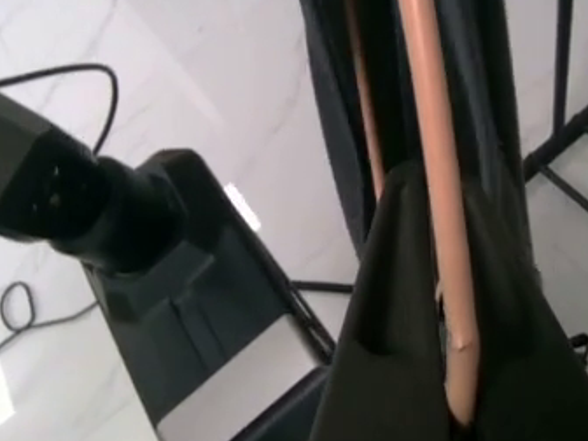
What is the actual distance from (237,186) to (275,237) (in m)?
0.188

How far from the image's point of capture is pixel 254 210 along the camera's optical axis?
139.6 centimetres

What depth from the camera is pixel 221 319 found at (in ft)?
1.545

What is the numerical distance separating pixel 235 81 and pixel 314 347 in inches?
50.51

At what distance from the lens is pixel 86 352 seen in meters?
1.375

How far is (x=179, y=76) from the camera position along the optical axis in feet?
5.533

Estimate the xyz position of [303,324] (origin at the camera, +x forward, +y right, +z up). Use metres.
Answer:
(0.439, 0.009, -0.078)

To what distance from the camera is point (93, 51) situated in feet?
6.141

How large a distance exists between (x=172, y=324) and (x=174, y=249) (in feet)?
0.207

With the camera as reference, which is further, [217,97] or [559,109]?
[217,97]

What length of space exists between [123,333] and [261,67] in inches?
47.36

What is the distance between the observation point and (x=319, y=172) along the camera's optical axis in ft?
4.506

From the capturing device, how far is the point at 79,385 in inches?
53.05

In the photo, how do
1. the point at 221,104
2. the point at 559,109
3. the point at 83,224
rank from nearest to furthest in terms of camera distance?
the point at 83,224
the point at 559,109
the point at 221,104

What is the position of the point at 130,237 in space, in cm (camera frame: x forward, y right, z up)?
(47.9, -12.8, -1.2)

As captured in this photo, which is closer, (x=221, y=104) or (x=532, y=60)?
(x=532, y=60)

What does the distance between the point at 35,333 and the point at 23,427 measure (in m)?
0.212

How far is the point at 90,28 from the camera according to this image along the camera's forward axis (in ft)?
6.333

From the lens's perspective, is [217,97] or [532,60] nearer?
[532,60]

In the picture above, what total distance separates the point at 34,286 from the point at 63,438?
400mm

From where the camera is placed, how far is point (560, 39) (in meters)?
0.885

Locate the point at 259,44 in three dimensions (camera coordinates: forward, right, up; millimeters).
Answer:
(1629, -93, 505)

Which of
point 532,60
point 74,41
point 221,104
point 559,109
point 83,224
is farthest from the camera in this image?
point 74,41
